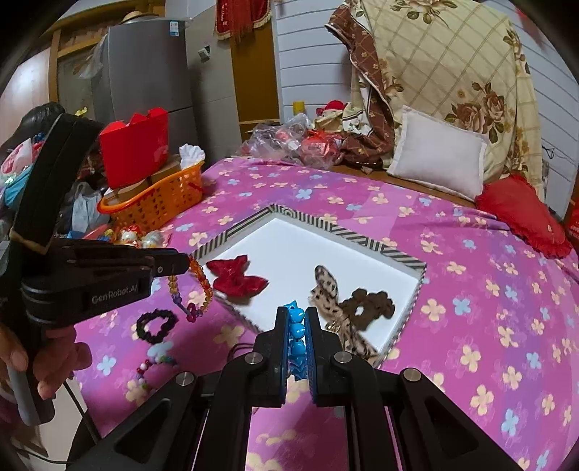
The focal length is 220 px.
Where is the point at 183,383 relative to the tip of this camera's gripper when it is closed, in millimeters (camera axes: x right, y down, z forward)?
(-36, 4, -72)

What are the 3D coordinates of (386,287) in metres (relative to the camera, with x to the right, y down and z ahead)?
(0.145, 0.046, 0.319)

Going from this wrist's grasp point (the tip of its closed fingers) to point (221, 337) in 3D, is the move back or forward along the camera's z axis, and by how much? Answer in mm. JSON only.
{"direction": "forward", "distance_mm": 146}

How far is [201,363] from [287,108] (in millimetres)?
1319

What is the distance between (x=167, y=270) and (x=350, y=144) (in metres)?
0.89

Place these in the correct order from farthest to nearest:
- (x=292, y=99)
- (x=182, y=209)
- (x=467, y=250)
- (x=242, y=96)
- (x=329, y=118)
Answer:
(x=242, y=96), (x=292, y=99), (x=329, y=118), (x=182, y=209), (x=467, y=250)

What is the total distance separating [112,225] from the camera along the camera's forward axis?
429 millimetres

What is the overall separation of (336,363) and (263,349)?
0.095ft

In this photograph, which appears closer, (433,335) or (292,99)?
(433,335)

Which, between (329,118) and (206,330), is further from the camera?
(329,118)

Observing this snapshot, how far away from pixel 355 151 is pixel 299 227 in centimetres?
55.5

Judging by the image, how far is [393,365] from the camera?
0.743ft

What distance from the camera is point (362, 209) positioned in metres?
0.51

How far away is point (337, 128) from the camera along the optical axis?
2.952 feet

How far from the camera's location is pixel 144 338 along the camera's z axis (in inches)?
10.48

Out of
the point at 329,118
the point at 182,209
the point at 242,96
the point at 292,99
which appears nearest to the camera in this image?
the point at 182,209

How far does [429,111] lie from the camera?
703 mm

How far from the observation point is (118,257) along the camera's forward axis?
0.14 metres

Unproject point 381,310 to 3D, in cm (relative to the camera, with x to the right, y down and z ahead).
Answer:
(11.6, 6.8, 26.7)

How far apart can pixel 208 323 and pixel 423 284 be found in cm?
33.9

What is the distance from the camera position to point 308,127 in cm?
91.4

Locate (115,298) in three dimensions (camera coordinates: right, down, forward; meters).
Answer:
(-0.090, 0.021, 0.086)

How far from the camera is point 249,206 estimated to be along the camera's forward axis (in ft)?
1.82

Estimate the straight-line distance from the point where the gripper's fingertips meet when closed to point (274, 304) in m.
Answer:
0.19

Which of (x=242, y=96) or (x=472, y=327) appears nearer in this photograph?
(x=472, y=327)

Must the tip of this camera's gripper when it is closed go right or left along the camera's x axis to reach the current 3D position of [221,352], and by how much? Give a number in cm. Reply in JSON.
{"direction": "left", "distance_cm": 9.0}

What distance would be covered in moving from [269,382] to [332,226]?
1.155ft
